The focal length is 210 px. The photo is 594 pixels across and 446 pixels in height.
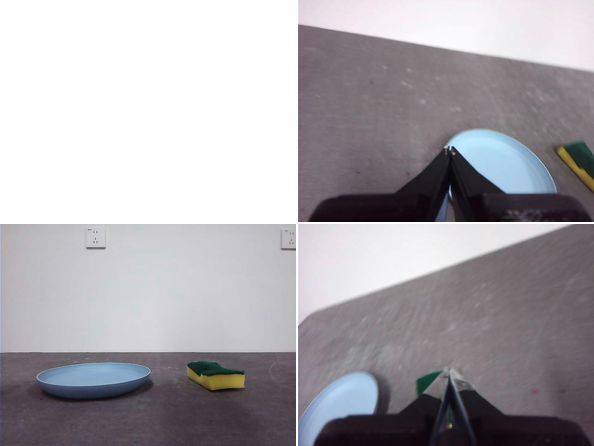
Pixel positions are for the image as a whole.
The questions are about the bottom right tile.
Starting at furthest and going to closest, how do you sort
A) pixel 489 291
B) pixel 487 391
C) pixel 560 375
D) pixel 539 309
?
pixel 489 291
pixel 539 309
pixel 487 391
pixel 560 375

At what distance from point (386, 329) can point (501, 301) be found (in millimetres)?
339

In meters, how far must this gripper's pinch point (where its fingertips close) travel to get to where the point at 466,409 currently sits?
0.051

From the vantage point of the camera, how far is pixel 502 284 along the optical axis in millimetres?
537

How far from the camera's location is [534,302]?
44.8 centimetres

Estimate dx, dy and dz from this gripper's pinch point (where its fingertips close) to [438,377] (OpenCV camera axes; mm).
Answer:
(-6, -2, -19)

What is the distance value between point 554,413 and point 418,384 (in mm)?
216

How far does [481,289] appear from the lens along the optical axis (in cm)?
56.2

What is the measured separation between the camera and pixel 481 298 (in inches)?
21.01

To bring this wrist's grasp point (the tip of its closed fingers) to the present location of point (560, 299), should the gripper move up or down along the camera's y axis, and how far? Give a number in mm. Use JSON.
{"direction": "up", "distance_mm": 97}

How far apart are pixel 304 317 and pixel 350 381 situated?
0.757 m

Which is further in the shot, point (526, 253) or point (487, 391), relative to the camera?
point (526, 253)

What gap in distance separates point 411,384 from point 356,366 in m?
0.205

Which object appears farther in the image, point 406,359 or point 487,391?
point 406,359

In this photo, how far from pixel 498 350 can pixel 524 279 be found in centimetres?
22.6

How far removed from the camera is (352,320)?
0.756 metres

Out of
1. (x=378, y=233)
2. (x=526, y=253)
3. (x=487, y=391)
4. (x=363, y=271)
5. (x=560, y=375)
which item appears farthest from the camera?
(x=363, y=271)

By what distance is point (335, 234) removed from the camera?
2.408ft

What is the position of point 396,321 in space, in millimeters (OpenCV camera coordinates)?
(-161, -39, 629)

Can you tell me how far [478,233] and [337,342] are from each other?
580 millimetres

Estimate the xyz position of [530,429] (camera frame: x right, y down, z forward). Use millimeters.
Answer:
(21, 25, 54)

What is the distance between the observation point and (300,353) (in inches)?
29.00

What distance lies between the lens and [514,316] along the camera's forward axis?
1.451 feet

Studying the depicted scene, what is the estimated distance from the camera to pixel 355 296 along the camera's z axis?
919 mm

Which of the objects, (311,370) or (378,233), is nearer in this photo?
(311,370)

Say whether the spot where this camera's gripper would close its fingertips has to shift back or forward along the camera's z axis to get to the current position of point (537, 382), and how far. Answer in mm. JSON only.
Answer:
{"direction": "forward", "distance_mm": 191}

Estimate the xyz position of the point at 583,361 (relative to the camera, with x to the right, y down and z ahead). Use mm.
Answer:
(202, 41, 318)
